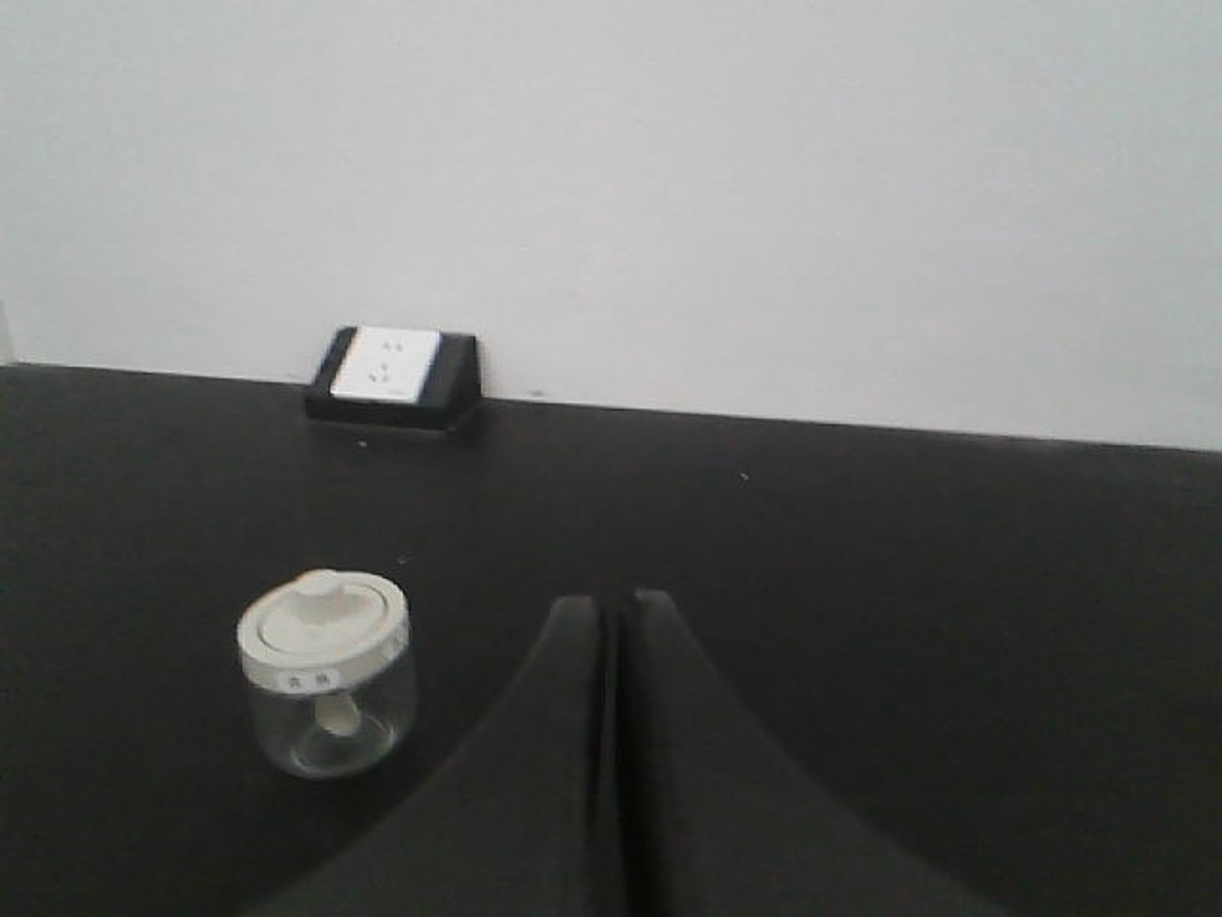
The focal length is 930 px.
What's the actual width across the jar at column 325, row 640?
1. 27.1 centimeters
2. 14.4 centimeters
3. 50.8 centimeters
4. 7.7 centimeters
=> 4. 7.7 centimeters
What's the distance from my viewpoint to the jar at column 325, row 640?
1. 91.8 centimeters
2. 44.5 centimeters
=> 2. 44.5 centimeters
